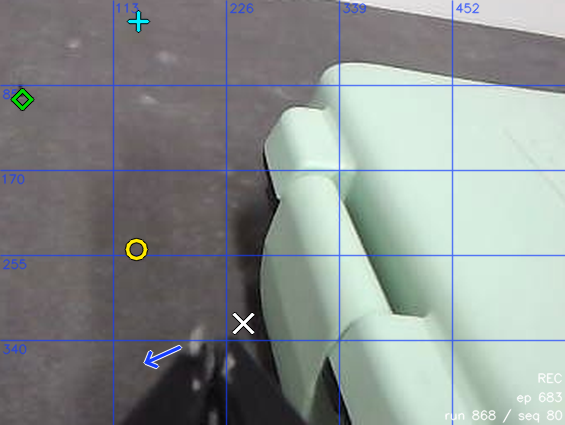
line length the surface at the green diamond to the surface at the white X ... 200 mm
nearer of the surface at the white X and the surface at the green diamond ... the surface at the white X
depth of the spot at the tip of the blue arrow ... 287 mm
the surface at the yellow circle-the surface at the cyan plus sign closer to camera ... the surface at the yellow circle
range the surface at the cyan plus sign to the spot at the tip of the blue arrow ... 345 mm
